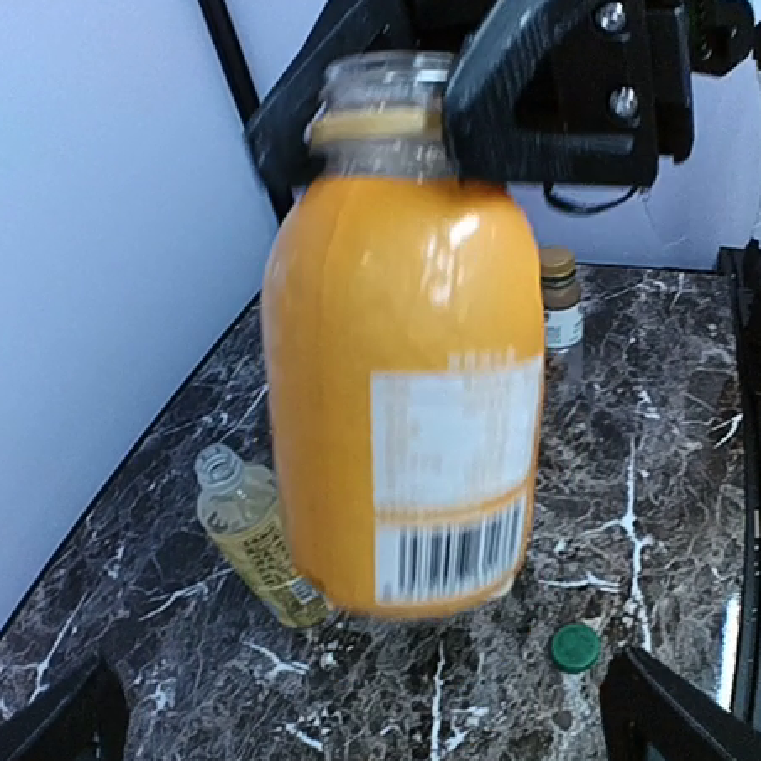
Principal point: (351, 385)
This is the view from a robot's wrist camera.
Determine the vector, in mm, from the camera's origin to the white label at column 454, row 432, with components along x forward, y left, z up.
109, -19, -9

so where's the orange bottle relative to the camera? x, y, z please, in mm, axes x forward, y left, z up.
103, -10, 12

